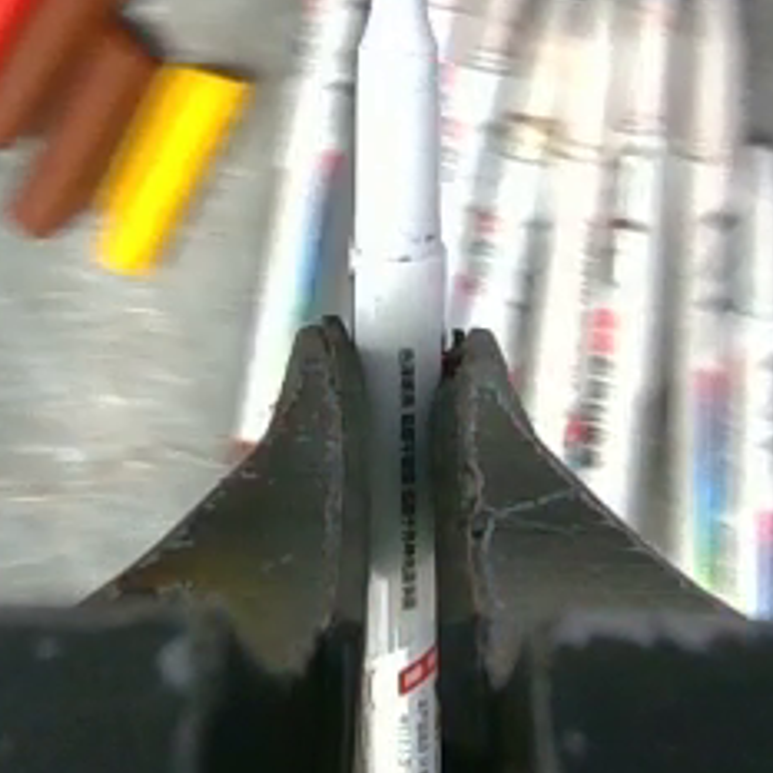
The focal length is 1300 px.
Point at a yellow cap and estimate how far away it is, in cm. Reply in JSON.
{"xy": [187, 107], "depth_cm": 23.0}
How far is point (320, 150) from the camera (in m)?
0.229
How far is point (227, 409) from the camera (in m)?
0.250
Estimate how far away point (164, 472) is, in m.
0.254
